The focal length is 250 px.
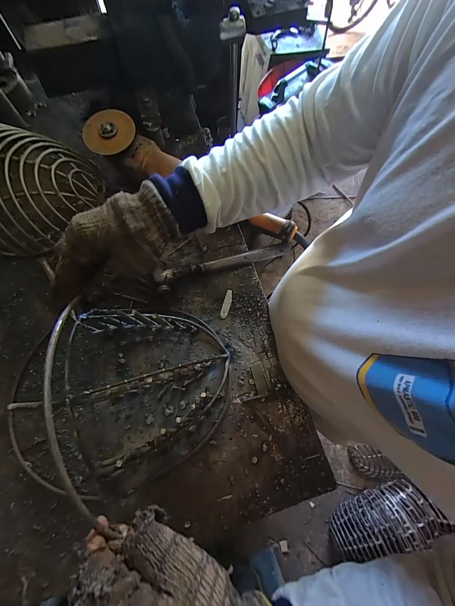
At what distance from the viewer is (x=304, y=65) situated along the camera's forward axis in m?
1.185

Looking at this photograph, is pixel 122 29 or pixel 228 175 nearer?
pixel 228 175

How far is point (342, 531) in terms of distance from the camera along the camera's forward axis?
1.003 m

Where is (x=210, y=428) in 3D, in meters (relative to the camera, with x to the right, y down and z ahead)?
(-0.024, 0.177, 0.354)

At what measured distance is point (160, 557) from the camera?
0.620 feet

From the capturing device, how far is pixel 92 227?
0.242 metres

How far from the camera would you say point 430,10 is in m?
0.163

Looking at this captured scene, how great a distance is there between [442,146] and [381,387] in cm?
16.3

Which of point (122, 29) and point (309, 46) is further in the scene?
point (309, 46)

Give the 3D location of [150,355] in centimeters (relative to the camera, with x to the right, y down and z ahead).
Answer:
(-12.0, 8.2, 39.2)

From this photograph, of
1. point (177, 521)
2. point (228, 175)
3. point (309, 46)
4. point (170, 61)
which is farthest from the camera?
point (309, 46)

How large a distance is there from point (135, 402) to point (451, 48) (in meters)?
0.455

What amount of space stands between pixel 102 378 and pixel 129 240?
238 millimetres

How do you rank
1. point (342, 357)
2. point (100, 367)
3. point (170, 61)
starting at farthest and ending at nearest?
point (170, 61) > point (100, 367) > point (342, 357)

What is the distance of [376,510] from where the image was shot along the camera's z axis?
99.0 centimetres

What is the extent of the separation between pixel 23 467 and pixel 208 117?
1.455 meters

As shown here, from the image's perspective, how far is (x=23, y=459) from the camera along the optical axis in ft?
1.127

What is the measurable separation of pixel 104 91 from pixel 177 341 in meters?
0.494

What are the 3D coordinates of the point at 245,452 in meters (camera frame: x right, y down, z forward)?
(0.024, 0.205, 0.344)

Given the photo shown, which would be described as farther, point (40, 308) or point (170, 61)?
point (170, 61)

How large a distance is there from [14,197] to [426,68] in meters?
0.496

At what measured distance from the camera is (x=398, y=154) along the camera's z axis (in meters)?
0.187

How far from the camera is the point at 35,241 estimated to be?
0.419 metres
